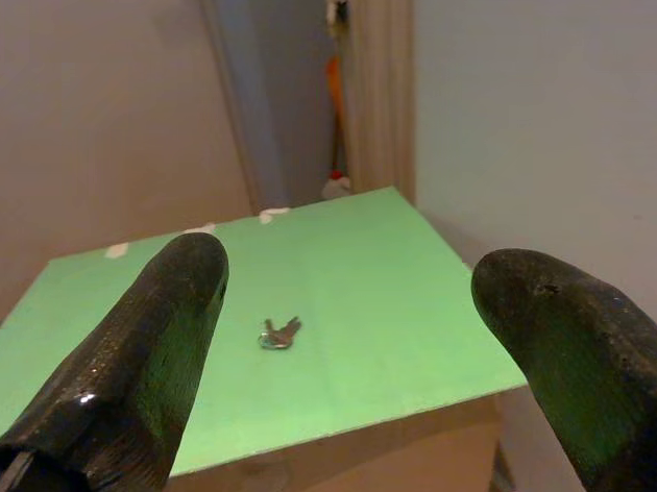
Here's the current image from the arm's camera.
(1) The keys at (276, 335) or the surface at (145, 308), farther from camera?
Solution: keys at (276, 335)
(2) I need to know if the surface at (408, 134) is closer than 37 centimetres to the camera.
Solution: No.
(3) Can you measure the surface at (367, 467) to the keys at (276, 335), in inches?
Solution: 5.8
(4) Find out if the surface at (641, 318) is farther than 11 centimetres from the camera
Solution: No.
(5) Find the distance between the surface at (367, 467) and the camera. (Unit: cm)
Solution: 37.9
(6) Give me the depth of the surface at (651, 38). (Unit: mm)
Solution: 274
